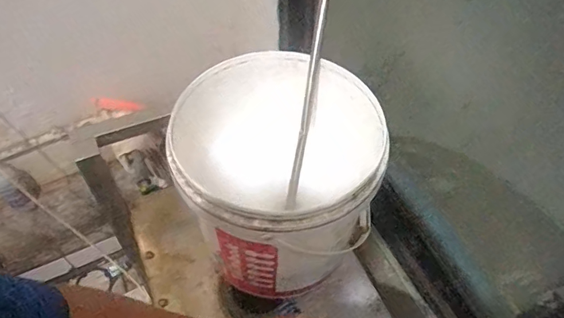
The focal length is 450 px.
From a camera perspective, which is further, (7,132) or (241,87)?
(7,132)

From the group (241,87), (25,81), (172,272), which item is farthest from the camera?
(25,81)

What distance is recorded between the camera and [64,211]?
4.225 ft

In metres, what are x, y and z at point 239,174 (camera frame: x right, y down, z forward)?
(-0.071, 0.026, 0.757)

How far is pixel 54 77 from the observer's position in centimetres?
103.4

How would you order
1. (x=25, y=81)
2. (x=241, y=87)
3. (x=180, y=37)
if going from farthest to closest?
(x=180, y=37) > (x=25, y=81) > (x=241, y=87)

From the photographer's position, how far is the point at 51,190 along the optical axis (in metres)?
1.247

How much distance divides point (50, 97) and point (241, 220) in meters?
0.729

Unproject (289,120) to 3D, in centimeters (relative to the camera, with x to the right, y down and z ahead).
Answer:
(1.2, -6.5, 76.6)

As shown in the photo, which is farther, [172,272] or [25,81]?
[25,81]

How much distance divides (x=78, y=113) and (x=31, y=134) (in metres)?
0.120

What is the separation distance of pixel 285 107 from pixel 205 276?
0.328 m

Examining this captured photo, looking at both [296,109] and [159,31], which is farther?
[159,31]

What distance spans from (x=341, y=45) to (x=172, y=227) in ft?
1.502

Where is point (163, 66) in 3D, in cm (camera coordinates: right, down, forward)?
(-29.7, -23.1, 113.6)

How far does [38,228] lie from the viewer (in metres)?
1.281

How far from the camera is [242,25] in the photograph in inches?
44.72

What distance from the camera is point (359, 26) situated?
69.1cm

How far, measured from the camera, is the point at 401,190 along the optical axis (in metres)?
0.766

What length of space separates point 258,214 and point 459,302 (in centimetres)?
40.4

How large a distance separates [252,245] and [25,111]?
0.726 metres

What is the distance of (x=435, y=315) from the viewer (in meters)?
0.766

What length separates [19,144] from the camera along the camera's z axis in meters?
1.088
